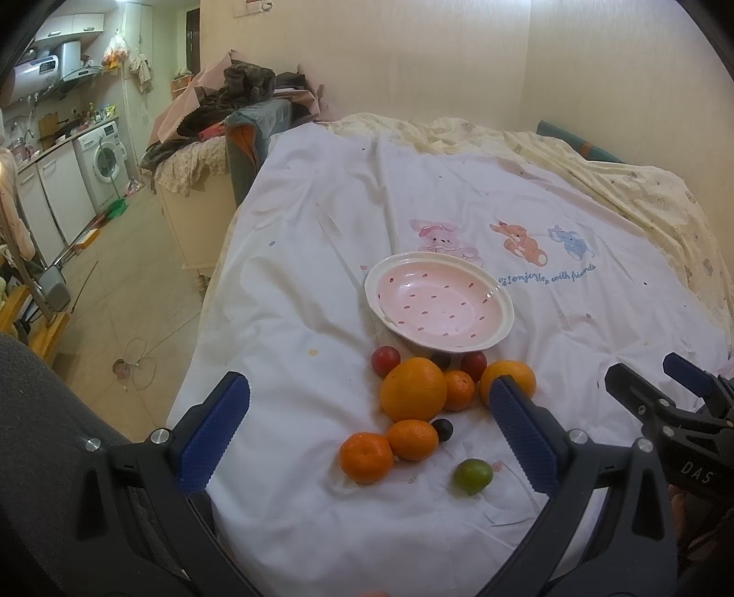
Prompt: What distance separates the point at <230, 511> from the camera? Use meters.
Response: Somewhere near 0.156m.

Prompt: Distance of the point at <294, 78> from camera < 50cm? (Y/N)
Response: N

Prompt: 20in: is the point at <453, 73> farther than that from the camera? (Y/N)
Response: Y

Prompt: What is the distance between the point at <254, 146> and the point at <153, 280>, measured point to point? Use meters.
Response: Approximately 1.009m.

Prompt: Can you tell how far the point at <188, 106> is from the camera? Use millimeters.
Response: I'd estimate 562mm.

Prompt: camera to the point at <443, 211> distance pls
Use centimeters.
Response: That's 55.8cm.

